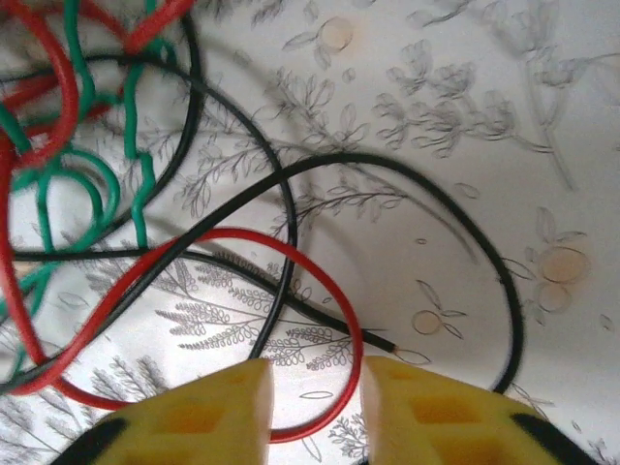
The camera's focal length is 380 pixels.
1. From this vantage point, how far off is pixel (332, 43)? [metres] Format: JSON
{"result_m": 0.108}
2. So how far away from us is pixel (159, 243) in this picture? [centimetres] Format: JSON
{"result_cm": 12.4}
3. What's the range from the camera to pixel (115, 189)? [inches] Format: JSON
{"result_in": 4.7}
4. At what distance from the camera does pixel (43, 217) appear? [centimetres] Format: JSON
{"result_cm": 12.6}
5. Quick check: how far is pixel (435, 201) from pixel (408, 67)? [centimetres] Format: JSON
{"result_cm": 3.9}
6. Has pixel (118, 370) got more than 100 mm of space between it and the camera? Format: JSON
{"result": true}
